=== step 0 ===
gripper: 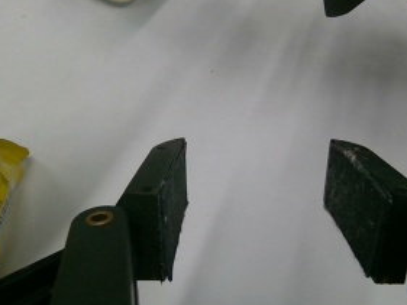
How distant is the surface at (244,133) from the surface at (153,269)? I get 16.3 cm.
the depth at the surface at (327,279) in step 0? That's 18.5 cm.
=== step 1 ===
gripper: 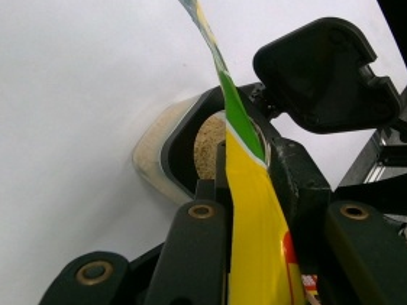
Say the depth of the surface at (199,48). The depth is 28.2 cm.
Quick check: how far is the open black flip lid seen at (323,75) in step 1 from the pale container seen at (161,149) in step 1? Somewhere around 10.2 cm.
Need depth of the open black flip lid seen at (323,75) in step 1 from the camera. Approximately 16.9 cm.
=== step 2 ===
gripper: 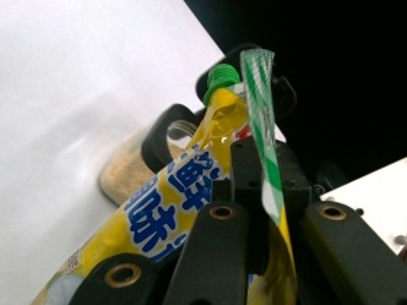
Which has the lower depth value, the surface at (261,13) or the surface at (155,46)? The surface at (155,46) is closer.
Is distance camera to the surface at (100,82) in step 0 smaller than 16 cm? No
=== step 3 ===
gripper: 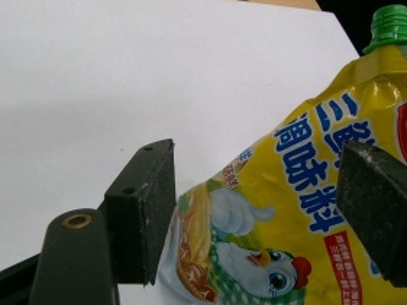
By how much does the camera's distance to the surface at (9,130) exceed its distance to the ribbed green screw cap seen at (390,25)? I'd say 6.7 cm.
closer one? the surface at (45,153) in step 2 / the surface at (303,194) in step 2 Going with the surface at (303,194) in step 2.
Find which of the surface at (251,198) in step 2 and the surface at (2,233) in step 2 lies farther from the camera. The surface at (2,233) in step 2 is the farther one.
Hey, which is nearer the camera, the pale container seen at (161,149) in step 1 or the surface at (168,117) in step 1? Looks like the pale container seen at (161,149) in step 1.
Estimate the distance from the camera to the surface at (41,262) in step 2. 22.7 cm from the camera.
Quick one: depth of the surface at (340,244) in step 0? About 19.8 cm.
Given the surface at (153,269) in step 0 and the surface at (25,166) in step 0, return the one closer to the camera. That would be the surface at (153,269) in step 0.
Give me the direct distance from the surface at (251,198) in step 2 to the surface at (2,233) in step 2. My estimate is 20.5 cm.
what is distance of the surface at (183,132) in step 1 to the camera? It's about 18.9 cm away.
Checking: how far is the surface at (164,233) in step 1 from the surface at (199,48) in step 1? My estimate is 16.4 cm.
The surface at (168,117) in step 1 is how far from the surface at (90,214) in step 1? My estimate is 9.4 cm.
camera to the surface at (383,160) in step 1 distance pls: Close to 136.5 cm.
